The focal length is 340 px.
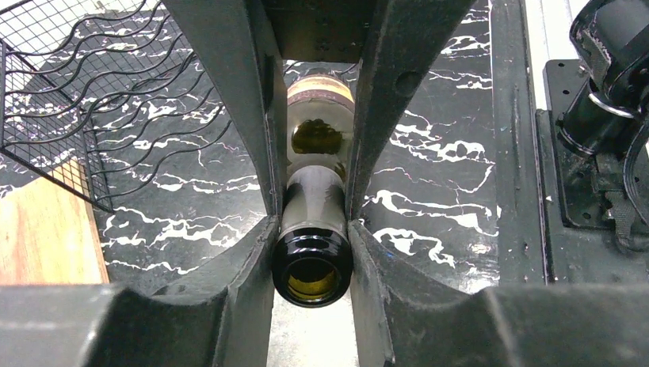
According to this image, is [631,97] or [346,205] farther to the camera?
[631,97]

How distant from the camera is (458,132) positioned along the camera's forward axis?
1.176 feet

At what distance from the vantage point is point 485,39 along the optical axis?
0.421 m

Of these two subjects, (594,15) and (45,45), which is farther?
(45,45)

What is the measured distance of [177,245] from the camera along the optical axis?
345 millimetres

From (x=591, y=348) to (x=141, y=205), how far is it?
419 millimetres

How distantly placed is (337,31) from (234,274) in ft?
0.306

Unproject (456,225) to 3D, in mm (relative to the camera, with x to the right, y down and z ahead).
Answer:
(119, 37, 309)

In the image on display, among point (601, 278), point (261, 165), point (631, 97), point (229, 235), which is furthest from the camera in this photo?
point (229, 235)

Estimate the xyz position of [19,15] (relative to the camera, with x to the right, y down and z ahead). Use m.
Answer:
(-0.484, -0.267, 0.530)

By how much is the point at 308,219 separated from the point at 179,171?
1.037 feet

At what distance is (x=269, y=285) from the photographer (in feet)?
0.377

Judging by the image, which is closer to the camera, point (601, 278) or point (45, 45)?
point (601, 278)

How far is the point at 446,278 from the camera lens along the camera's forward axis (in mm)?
286

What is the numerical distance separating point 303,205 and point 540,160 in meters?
0.294

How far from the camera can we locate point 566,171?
31.3 cm

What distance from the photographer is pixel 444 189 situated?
1.077 ft

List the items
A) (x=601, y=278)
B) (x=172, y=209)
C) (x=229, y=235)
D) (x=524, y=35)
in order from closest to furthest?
(x=601, y=278) < (x=229, y=235) < (x=172, y=209) < (x=524, y=35)

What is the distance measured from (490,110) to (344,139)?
0.827 feet

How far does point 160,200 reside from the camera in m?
0.379

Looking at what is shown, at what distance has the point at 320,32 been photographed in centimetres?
12.8

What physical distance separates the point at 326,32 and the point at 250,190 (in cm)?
26.0

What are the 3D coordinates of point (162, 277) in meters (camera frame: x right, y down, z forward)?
(-0.159, 0.092, 0.331)
